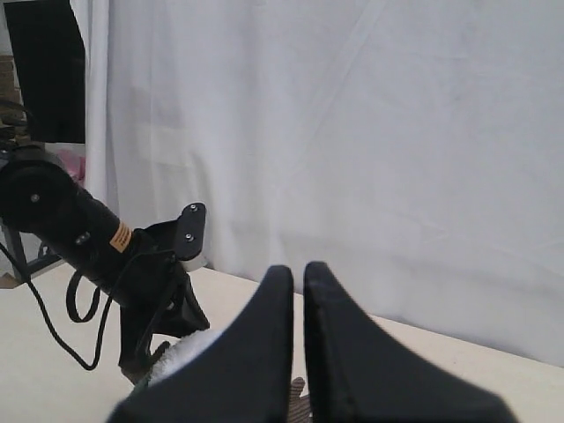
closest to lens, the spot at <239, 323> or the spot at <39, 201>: The spot at <239, 323>
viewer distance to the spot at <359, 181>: 72.6 centimetres
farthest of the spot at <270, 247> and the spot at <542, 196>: The spot at <270, 247>
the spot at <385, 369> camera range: 6.5 centimetres
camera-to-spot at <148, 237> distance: 41.6 centimetres
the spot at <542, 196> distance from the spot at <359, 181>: 26.1 centimetres
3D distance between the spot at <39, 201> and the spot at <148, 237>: 10.1 centimetres
